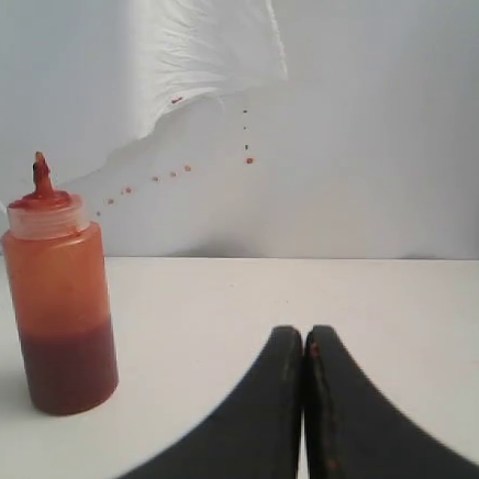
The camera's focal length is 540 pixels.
What distance is the bottle from the camera at? No need to be exact.
0.41 m
Guess the length of the bottle. No need to be exact.
0.21 m
